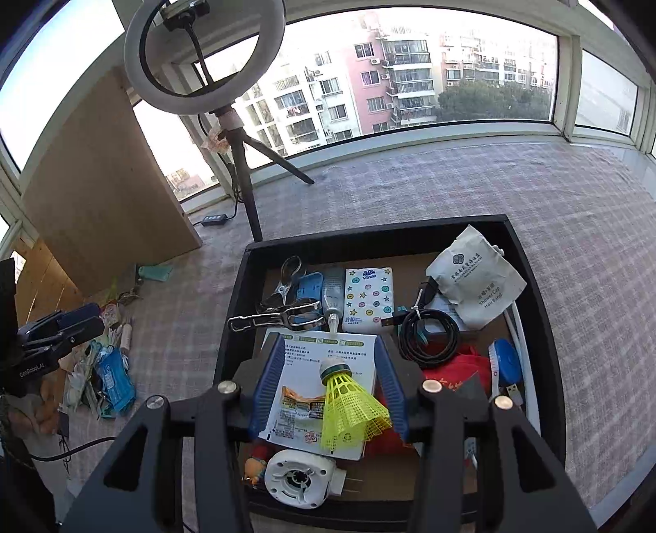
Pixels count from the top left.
- Need to know the nearer one: pixel 353,386 or pixel 291,151.
= pixel 353,386
- Pixel 115,219 or the yellow shuttlecock at pixel 349,406, farther from camera?
= pixel 115,219
- Tell me the distance from the viewpoint to pixel 354,433. Use inches.
= 7.2
